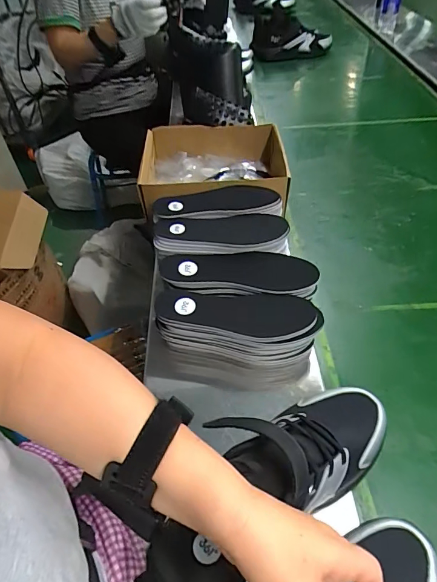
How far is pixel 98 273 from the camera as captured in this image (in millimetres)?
1398

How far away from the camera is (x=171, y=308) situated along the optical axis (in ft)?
1.668

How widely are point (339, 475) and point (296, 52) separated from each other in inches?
60.96

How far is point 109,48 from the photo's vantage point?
1010mm

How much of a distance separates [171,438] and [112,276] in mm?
1106

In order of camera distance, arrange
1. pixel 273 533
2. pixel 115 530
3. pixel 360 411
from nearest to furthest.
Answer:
pixel 273 533 < pixel 115 530 < pixel 360 411

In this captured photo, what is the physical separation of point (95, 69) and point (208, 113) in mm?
499

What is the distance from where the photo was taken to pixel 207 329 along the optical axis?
49.5 cm

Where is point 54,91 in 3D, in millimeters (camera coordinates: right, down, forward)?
(-531, -646, 1246)

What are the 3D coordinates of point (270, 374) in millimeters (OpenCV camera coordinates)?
(72, 116, 538)

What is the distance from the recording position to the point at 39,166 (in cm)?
180.6

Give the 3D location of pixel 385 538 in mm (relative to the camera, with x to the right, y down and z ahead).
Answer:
(147, 219, 341)

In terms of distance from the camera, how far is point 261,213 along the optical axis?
609 mm

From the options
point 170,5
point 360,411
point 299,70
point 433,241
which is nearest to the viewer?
point 360,411

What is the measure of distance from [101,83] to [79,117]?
0.613 feet

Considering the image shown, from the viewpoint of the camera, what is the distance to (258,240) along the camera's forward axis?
568 mm

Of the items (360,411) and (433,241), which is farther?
(433,241)

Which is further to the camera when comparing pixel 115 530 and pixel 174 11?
pixel 174 11

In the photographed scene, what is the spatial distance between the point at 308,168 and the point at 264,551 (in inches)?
34.21

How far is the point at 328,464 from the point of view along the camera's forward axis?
1.164 ft

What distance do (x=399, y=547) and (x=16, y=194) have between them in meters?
1.176

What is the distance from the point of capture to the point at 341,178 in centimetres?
88.6

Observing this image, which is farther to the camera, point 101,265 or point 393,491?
point 101,265
